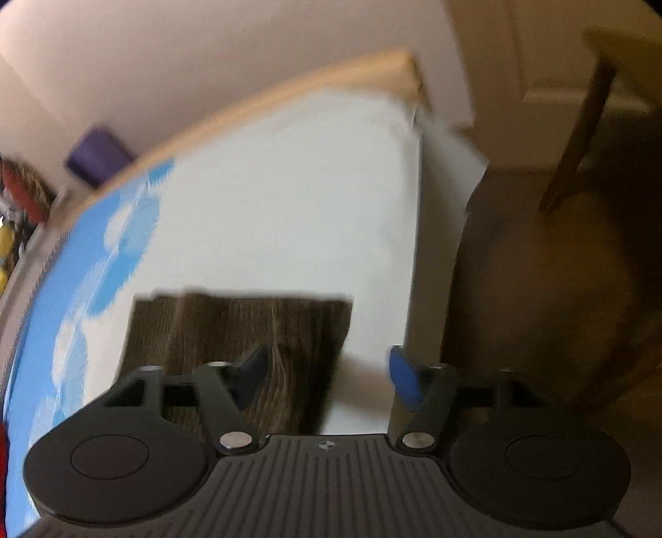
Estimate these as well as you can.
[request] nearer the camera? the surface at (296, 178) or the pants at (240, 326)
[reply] pants at (240, 326)
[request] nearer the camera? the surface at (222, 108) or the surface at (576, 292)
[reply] surface at (576, 292)
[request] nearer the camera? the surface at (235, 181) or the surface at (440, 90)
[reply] surface at (235, 181)
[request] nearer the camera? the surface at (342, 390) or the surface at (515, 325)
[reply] surface at (342, 390)
